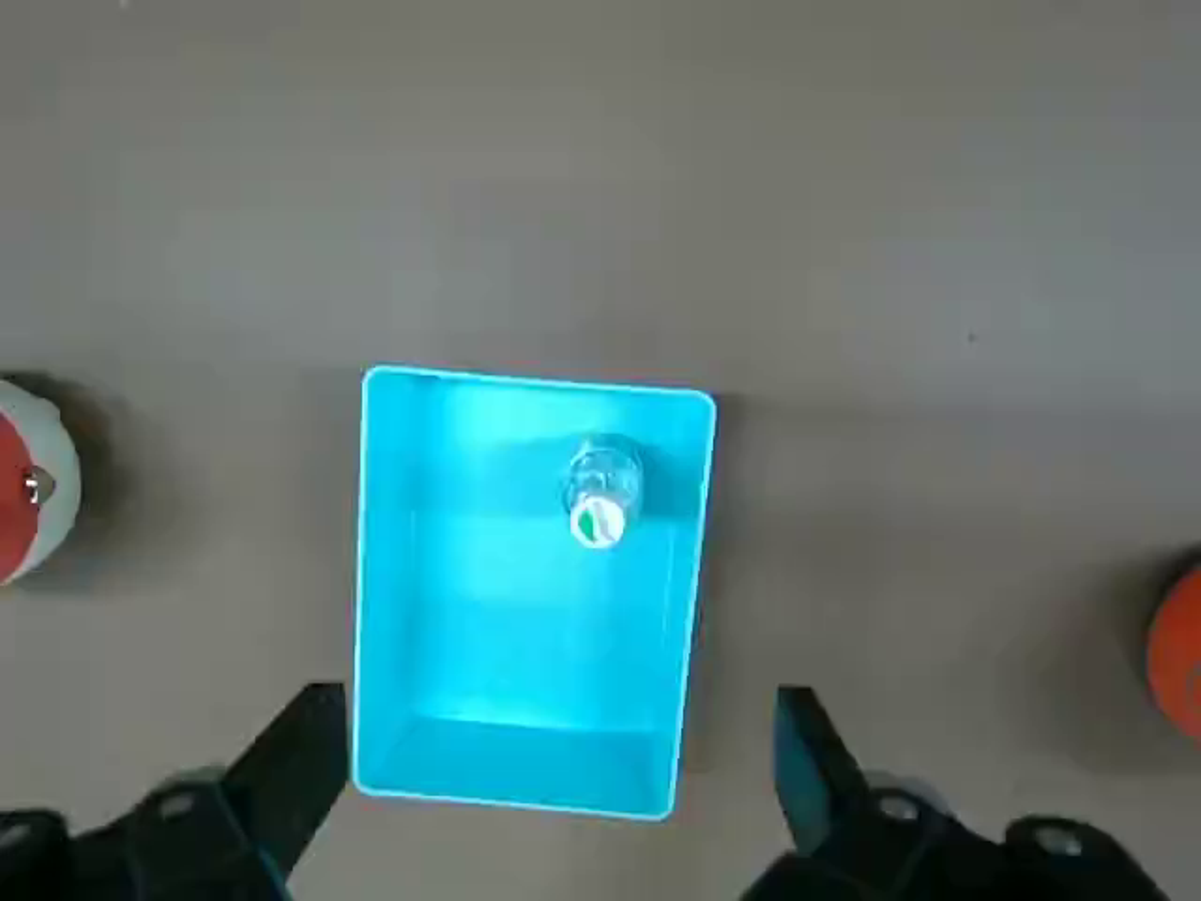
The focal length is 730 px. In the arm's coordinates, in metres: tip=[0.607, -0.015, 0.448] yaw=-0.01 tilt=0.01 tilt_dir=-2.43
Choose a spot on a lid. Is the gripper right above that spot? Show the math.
Lid: pixel (597, 517)
Where the gripper would land: (603, 466)
Gap right in the picture ≈ -0.002 m
Gap up in the picture ≈ -0.018 m
Picture right, in the arm's axes = (cos(yaw), sin(yaw)) = (cos(-0.01), sin(-0.01)) = (1.000, -0.010)
Picture up, in the arm's axes = (-sin(yaw), cos(yaw)) = (0.010, 1.000)
Move = gap right × picture right + gap up × picture up = -0.002 × (1.000, -0.010) + (-0.018) × (0.010, 1.000) = (-0.002, -0.018) m
Goal = tip + move = (0.607, -0.015) + (-0.002, -0.018) = (0.605, -0.033) m
Length of the move = √((-0.002)² + (-0.018)²) = 0.018 m
Lined up (within 0.02 m)? 0.018 < 0.02, so yes
